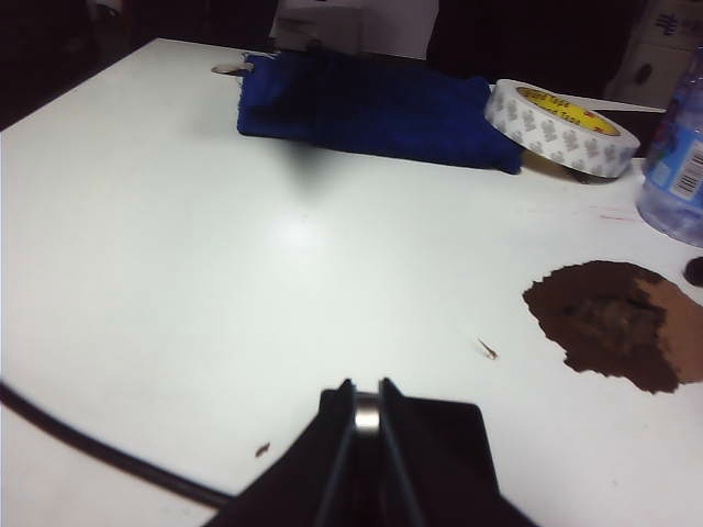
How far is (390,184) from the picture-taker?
0.30 metres

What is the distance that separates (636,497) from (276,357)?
0.425 feet

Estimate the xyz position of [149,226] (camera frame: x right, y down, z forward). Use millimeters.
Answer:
(-97, -17, 234)

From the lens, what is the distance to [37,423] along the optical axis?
148mm

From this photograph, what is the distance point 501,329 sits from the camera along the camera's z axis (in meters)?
0.22

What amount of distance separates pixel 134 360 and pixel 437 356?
0.363ft

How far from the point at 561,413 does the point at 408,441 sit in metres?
0.13

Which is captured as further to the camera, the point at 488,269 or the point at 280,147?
the point at 280,147

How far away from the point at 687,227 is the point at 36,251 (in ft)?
1.14

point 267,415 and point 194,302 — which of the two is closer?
point 267,415

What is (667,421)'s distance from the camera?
0.632ft

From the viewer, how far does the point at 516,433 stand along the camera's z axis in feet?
0.57

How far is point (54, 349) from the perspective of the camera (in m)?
0.17

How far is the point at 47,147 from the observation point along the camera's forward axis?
28.9cm

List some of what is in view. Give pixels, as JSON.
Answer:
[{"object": "USB flash drive", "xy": [367, 414]}]

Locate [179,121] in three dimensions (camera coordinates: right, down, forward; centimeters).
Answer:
(-12.0, -9.5, 33.8)

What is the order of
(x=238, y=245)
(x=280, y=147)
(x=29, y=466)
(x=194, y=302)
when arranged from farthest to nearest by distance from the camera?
(x=280, y=147) > (x=238, y=245) > (x=194, y=302) > (x=29, y=466)

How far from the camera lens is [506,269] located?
0.25 m
